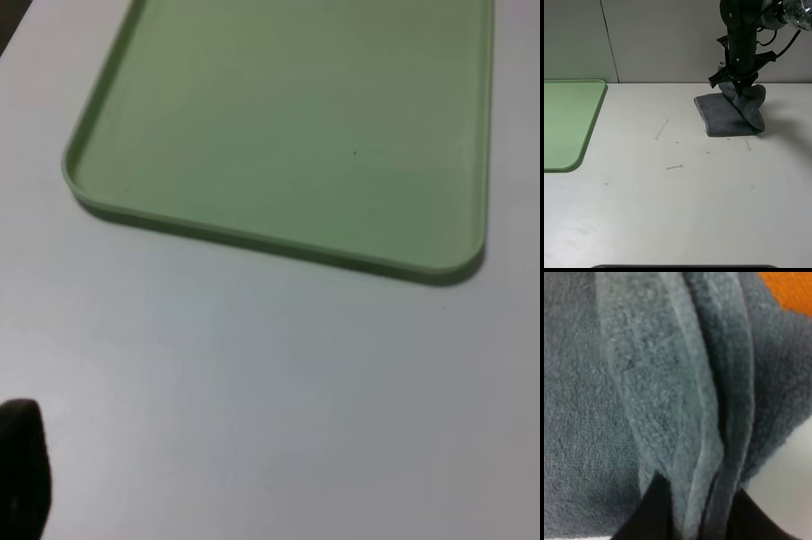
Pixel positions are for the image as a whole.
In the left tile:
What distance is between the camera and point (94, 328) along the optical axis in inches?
15.04

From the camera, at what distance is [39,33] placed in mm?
499

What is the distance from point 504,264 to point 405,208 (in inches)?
2.75

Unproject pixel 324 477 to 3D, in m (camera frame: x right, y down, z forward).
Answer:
(0.028, 0.105, 0.348)

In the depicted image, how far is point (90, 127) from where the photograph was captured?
1.491ft

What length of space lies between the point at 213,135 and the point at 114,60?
96 millimetres

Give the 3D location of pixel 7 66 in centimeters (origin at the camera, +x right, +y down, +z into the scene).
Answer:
(-18.2, -14.2, 48.1)

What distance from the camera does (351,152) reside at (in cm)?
45.8

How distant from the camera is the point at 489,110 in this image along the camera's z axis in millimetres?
489

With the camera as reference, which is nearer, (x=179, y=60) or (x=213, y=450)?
(x=213, y=450)

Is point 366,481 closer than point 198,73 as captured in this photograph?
Yes

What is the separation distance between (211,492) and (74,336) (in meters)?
0.114

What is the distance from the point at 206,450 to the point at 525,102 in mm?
338

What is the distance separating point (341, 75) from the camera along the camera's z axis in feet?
1.623

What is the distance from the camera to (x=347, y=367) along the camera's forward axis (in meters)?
0.380

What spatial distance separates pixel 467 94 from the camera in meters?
0.494

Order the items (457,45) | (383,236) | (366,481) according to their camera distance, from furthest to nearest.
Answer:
(457,45), (383,236), (366,481)
